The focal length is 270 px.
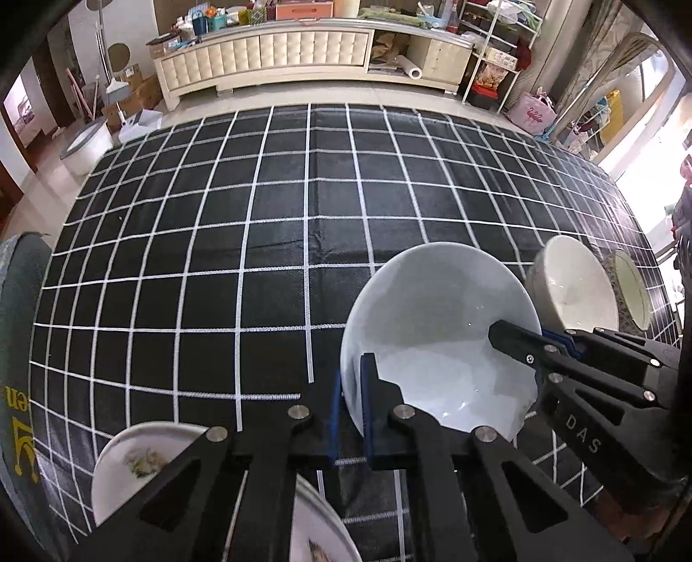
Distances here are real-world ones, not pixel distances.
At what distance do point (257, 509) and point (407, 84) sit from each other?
5.906 ft

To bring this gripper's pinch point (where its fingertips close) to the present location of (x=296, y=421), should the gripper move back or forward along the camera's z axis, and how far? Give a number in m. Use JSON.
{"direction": "back", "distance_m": 0.059}

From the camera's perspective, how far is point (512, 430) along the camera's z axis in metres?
0.103

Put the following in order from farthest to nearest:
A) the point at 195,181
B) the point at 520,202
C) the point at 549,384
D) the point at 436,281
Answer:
1. the point at 520,202
2. the point at 195,181
3. the point at 436,281
4. the point at 549,384

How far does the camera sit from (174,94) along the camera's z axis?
926mm

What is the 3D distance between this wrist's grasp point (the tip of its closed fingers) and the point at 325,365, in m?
0.048

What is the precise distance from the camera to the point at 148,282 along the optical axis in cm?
18.2

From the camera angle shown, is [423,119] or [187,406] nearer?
[187,406]

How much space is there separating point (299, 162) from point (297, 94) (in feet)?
3.979

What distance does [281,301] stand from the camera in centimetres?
18.8

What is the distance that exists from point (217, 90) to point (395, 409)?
1.624 metres

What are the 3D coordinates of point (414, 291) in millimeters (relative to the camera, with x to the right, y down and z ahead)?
(35, 1, 140)

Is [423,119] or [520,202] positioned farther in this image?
[423,119]

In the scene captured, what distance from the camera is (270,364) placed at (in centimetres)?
17.0

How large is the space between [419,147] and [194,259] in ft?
0.897

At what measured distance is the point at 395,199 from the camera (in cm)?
23.8

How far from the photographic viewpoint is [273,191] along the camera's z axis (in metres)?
0.229

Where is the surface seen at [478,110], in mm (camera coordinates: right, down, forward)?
(797, -1106, 1223)

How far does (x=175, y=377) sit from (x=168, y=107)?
166.7 centimetres

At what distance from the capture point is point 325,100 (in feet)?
3.453

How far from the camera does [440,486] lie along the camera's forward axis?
0.047 m

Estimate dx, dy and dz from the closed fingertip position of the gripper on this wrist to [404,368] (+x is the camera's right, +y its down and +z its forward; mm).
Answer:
(32, 11, 16)

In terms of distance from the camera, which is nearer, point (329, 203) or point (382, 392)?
point (382, 392)

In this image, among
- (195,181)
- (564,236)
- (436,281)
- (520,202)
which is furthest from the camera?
(520,202)

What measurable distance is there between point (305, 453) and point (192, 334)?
0.150 meters

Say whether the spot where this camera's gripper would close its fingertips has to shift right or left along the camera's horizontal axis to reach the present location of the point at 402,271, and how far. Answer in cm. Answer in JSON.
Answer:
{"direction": "right", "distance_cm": 2.7}

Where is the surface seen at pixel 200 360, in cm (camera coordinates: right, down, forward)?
(-10.7, 5.1, 16.4)
